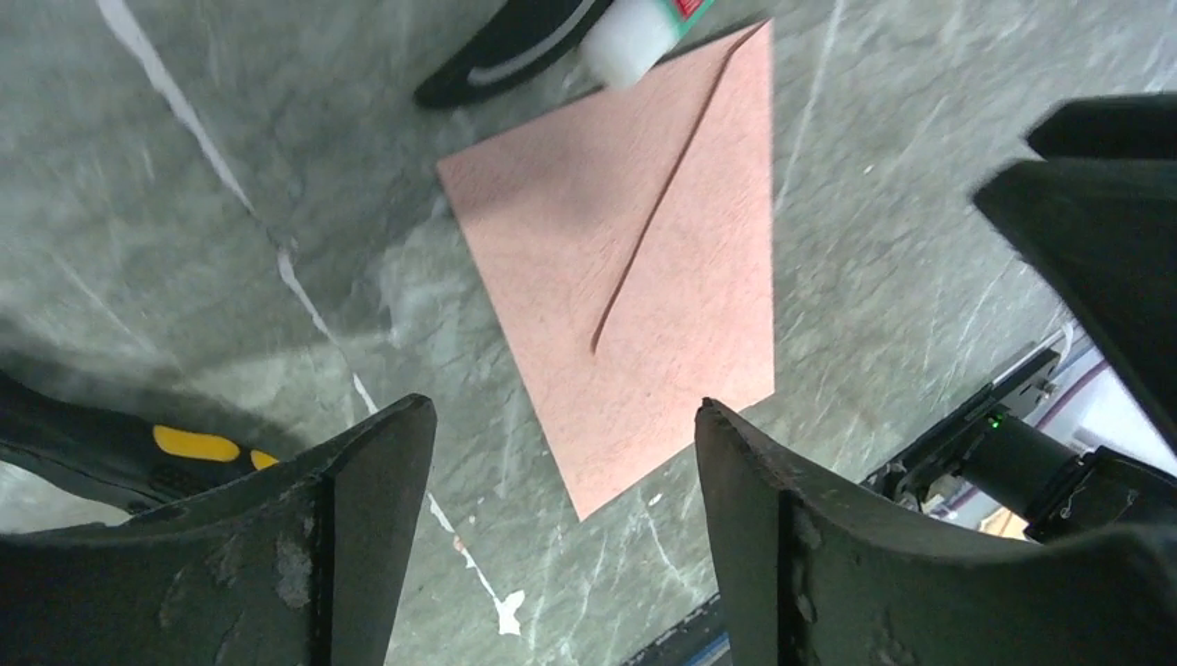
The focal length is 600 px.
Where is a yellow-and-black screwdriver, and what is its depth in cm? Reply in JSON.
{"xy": [128, 464], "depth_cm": 12.9}
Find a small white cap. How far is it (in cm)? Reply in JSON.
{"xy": [630, 38], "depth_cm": 14.3}
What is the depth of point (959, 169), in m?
0.283
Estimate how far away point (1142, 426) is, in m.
0.626
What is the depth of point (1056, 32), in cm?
27.0
